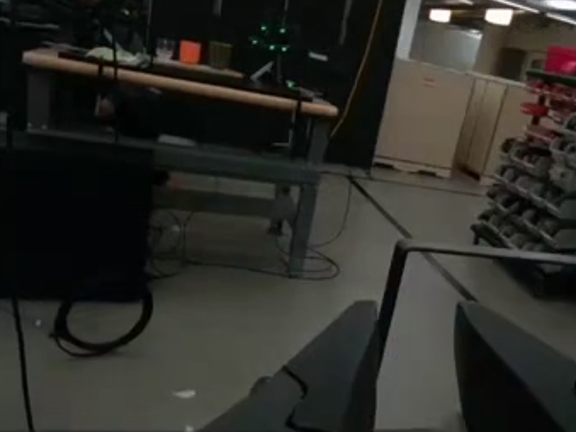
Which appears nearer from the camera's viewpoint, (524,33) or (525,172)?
(525,172)

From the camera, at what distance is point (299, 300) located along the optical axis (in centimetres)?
283.4

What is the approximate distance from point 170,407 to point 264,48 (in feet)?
7.45

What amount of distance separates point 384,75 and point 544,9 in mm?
1697

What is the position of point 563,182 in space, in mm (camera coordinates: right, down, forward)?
(1952, -240, 3669)

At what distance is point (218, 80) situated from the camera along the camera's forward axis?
10.014ft

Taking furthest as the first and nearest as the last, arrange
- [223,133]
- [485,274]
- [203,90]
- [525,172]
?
[525,172] > [485,274] > [223,133] > [203,90]

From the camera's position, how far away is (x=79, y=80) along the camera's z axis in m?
2.79

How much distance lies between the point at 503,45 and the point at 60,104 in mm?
4323

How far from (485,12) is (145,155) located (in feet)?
13.93

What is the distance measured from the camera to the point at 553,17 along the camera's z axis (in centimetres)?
514.6

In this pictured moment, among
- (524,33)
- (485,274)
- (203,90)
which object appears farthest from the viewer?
(524,33)

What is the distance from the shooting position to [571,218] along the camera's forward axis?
3681 mm

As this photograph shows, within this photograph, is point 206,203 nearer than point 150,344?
No

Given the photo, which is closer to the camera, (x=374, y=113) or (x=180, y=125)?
(x=180, y=125)

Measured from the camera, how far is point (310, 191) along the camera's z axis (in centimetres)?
323.2

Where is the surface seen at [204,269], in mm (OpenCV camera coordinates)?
(-419, 282, 2965)

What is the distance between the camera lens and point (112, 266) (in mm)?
2427

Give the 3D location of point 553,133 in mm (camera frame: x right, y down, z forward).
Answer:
(2019, -634, 3962)

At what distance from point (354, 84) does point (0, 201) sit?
387.9cm

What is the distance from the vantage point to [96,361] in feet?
6.66

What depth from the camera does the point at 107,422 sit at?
173.0 centimetres

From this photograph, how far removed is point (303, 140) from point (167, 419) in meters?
1.82
